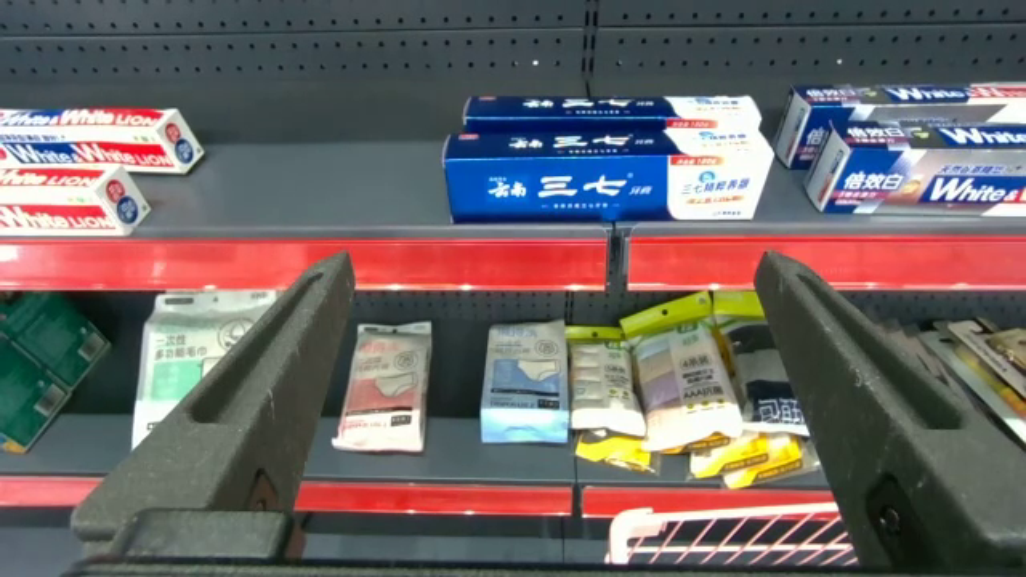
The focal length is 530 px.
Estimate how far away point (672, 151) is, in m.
0.359
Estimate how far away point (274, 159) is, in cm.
48.8
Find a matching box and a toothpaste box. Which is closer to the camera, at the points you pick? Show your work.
Matching box: at (892, 169), depth: about 37.6 cm
Toothpaste box: at (140, 138), depth: about 44.1 cm
Depths: 37.6 < 44.1
Answer: matching box
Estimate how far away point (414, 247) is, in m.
0.388
